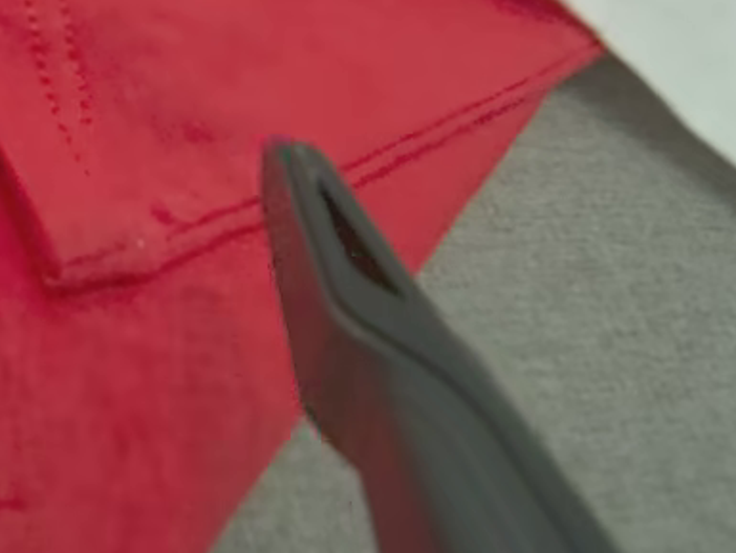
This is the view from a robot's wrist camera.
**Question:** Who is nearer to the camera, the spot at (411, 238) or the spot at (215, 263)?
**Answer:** Looks like the spot at (215, 263).

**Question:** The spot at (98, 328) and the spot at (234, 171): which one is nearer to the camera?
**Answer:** Going with the spot at (98, 328).

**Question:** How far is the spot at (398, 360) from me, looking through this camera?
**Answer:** Looks like 8.3 centimetres.

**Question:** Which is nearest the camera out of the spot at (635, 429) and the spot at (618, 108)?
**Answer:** The spot at (635, 429) sits closer.

